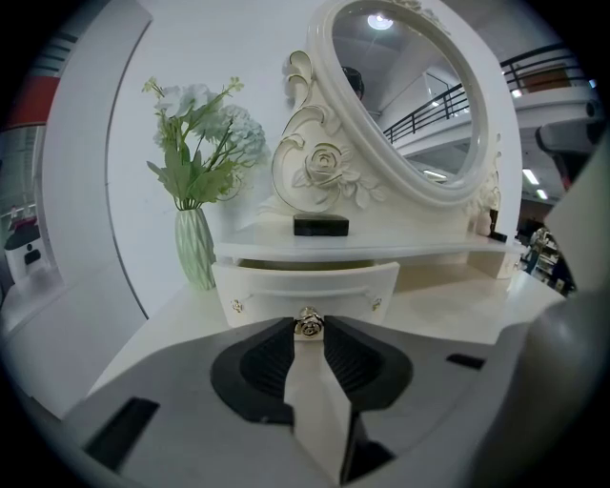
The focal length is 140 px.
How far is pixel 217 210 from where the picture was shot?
0.259m

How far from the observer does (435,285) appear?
0.200 meters

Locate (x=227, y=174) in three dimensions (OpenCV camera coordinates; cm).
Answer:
(-9.9, -8.7, 15.7)

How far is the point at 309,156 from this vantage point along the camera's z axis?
0.647 feet

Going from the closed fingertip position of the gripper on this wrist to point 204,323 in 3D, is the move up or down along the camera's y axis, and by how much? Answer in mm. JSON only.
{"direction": "down", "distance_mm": 41}

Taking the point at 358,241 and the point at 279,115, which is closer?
the point at 358,241

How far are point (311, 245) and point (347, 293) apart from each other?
52 millimetres

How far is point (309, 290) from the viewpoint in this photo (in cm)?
10.9

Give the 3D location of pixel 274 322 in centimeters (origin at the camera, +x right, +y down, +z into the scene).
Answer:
(-2.2, 5.5, 9.2)

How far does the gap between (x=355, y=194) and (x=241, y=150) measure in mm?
186

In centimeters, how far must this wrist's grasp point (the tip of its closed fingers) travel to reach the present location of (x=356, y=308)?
3.8

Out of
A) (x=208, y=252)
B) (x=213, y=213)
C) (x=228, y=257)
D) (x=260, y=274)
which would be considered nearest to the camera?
(x=260, y=274)

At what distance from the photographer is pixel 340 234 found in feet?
0.515

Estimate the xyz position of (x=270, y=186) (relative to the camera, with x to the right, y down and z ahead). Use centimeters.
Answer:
(-6.1, -10.0, 23.2)

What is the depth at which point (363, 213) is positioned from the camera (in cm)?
24.2

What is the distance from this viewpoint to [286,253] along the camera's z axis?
120mm

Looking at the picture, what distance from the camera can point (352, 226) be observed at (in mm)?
247

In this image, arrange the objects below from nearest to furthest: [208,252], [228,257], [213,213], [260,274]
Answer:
[260,274] < [228,257] < [208,252] < [213,213]

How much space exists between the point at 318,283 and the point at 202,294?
183 mm

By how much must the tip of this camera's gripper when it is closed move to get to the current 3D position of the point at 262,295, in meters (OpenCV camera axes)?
(-0.043, -0.011, 0.001)

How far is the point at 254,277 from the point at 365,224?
0.213 meters

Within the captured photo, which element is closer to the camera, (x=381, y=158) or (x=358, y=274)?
(x=358, y=274)

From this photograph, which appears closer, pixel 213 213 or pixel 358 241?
pixel 358 241

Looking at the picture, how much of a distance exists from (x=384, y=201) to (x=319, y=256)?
7.66 inches

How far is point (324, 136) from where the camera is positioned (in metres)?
0.201

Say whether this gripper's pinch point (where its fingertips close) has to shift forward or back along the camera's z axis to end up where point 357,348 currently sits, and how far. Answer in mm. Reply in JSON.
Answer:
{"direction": "back", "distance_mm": 46}

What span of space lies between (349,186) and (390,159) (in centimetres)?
8.6
